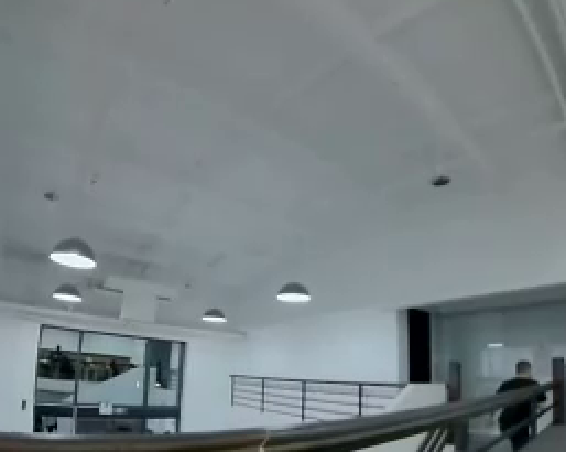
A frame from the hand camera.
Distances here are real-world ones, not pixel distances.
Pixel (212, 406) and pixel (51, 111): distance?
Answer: 6.01 m
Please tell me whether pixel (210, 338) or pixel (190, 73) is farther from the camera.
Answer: Pixel (210, 338)
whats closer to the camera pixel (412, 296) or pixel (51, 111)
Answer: Pixel (51, 111)
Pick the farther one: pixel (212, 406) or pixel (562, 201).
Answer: Pixel (212, 406)
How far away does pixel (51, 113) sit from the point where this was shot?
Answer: 3.08 m
